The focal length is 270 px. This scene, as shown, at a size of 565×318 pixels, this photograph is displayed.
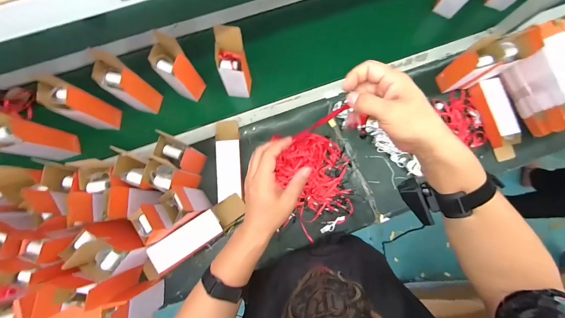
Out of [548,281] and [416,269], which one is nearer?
[548,281]

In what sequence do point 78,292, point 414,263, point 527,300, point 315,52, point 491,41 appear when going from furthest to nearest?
point 414,263 → point 315,52 → point 491,41 → point 78,292 → point 527,300

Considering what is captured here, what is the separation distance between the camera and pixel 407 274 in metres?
1.45

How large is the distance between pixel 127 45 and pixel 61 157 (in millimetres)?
367

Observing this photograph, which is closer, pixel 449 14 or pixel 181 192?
pixel 181 192

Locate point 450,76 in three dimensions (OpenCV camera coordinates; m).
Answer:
(0.472, -0.230, 0.723)

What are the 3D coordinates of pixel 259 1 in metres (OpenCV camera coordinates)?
(-0.074, -0.513, 0.865)

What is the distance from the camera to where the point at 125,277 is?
0.65 meters

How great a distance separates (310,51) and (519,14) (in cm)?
72.7

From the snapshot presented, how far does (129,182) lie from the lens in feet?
1.96

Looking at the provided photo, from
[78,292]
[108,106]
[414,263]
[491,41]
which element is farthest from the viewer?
[414,263]

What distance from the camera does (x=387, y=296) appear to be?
1.169ft

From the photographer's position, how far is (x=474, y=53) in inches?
25.03

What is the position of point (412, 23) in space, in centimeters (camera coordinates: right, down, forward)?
(51.7, -53.6, 102.5)

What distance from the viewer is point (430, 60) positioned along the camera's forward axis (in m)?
0.84

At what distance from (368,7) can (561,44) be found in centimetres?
63.5

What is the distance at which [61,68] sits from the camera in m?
0.81

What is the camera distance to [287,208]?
1.288ft

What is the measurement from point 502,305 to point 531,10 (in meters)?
0.86

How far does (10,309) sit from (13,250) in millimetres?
131

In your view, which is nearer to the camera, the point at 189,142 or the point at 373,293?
the point at 373,293

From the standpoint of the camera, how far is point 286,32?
44.59 inches

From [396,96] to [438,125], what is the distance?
5.6 cm
